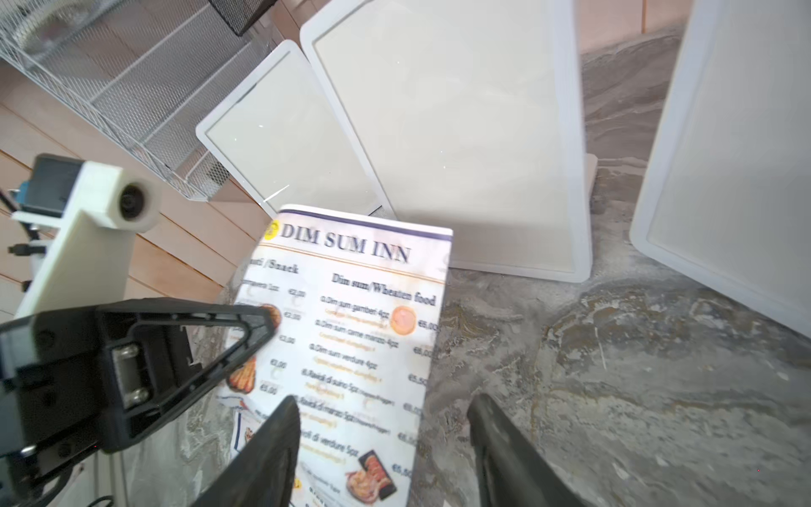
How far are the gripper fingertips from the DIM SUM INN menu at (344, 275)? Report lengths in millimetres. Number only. 80
